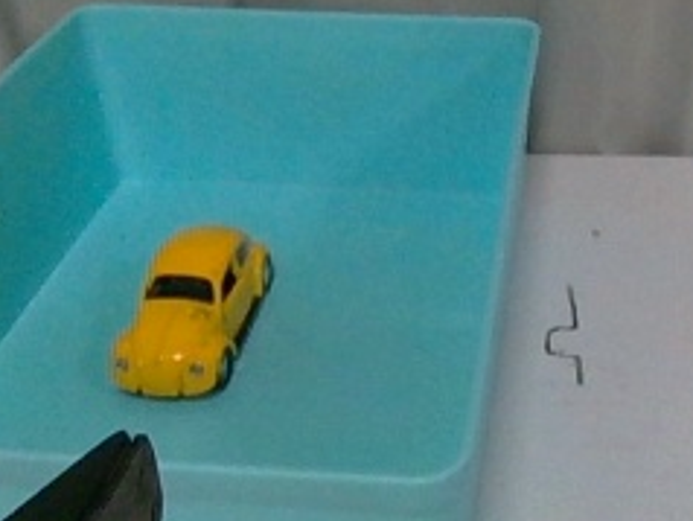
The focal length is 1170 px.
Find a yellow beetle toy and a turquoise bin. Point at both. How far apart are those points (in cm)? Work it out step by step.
Yellow beetle toy: pixel (193, 309), depth ≈ 47.1 cm
Turquoise bin: pixel (414, 507), depth ≈ 31.4 cm
Difference across the image ≈ 10.8 cm
Depth difference = 47.1 - 31.4 = 15.7 cm
Straight-line distance = √(difference across the image² + depth difference²) = √(10.8² + 15.7²) = 19.1 cm
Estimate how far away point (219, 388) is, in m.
0.49
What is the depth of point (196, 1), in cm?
59.4
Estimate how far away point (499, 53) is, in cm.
57.2
